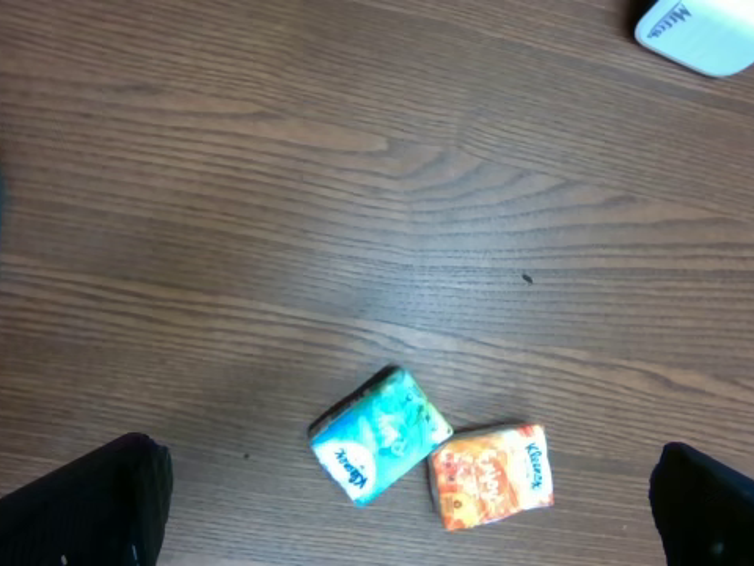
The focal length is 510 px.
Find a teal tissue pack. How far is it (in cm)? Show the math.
Pixel: (384, 431)
Endpoints: (329, 474), (426, 396)
Span in the image = √((426 - 329)² + (474 - 396)²) = 124 px
Physical span ≈ 7.4 cm
Depth = focal length × physical span / span in the image = 510 × 7.4 / 124 = 30.4 cm
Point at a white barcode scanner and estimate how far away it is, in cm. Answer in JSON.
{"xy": [712, 33], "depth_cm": 34.3}
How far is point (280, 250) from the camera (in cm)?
32.9
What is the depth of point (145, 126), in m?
0.317
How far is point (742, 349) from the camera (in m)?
0.385
